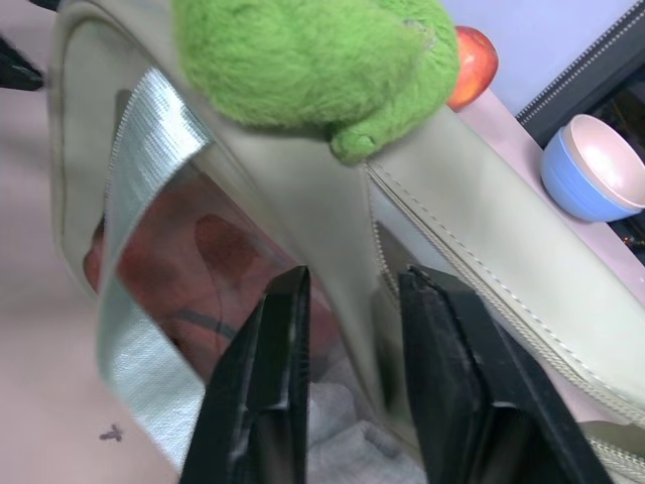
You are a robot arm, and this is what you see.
the surface at (x=326, y=194) depth from viewpoint	0.095 m
estimated depth of the surface at (x=575, y=332)	0.104 m
depth at the surface at (x=141, y=357)	0.125 m
depth reading for the surface at (x=343, y=256)	0.097 m
the surface at (x=218, y=285) depth (from camera)	0.154 m
spatial distance the surface at (x=119, y=319) to the surface at (x=343, y=256)	0.076 m
the surface at (x=416, y=66) z distance from camera	0.096 m
direct distance the surface at (x=416, y=66)–the surface at (x=326, y=194)	0.038 m
